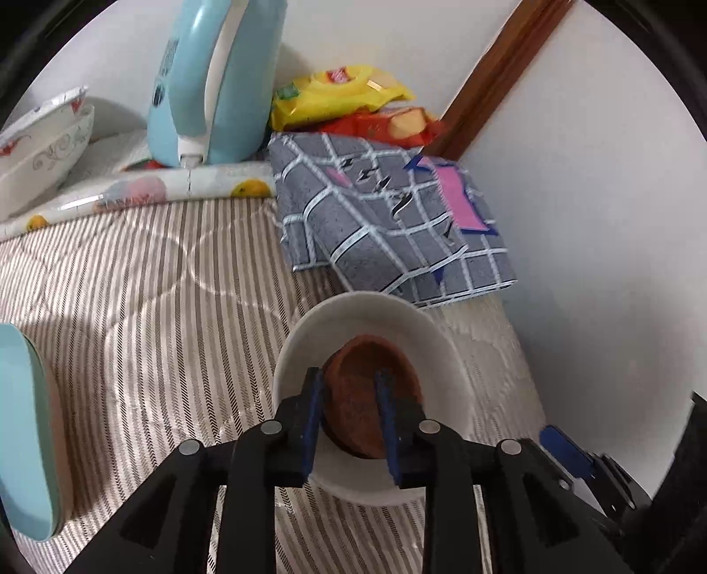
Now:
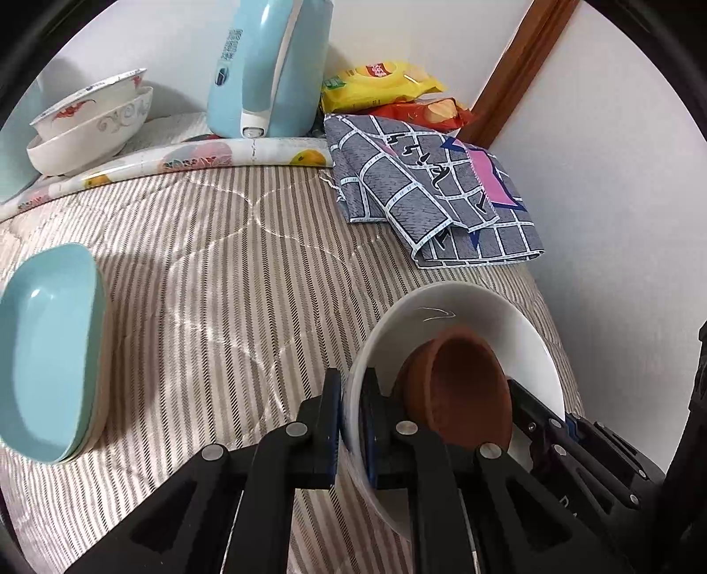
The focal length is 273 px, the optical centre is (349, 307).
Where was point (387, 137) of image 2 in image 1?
[340, 161]
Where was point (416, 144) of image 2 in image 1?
[374, 166]
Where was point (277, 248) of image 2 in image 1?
[212, 309]
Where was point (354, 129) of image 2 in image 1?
[299, 156]
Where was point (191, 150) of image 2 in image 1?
[124, 187]
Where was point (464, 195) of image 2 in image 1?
[428, 224]
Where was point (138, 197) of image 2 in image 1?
[75, 244]
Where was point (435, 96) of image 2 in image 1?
[402, 104]
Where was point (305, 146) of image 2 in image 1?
[247, 175]
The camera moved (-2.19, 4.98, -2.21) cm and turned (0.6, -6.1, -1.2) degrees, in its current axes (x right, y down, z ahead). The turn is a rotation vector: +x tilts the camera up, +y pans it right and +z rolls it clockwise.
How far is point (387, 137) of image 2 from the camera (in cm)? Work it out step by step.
In image 1: (340, 161)
Lens distortion: too large to triangulate
Depth by eye ≈ 24.9 cm
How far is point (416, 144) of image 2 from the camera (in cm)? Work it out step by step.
In image 1: (374, 166)
Lens distortion: too large to triangulate
Depth by eye ≈ 26.0 cm
